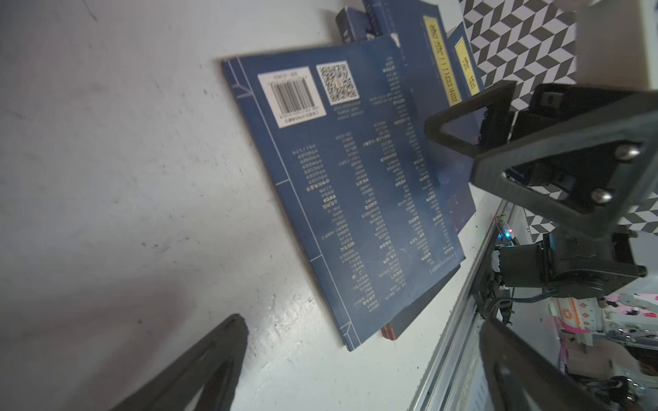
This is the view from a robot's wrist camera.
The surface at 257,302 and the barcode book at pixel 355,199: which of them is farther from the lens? The barcode book at pixel 355,199 sits farther back.
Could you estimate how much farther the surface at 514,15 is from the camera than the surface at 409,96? About 268 millimetres.
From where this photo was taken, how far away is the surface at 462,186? It's roughly 280 millimetres from the lens.
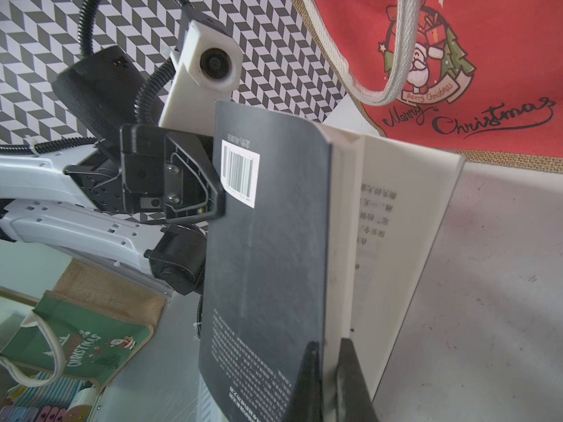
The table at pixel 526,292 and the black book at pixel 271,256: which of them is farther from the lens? The table sits farther back.
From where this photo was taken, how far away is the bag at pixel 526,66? It's roughly 146 millimetres from the lens.
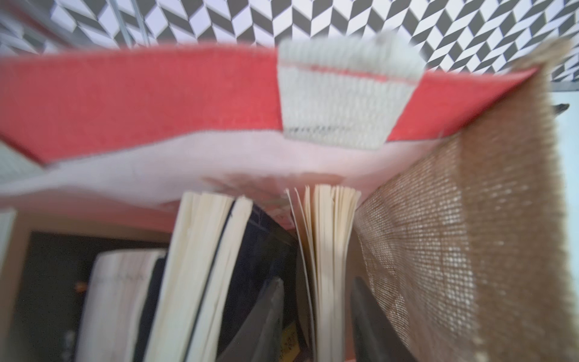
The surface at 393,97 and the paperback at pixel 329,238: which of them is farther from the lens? The paperback at pixel 329,238 sits farther back.
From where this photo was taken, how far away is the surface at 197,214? It's roughly 82 millimetres from the lens.
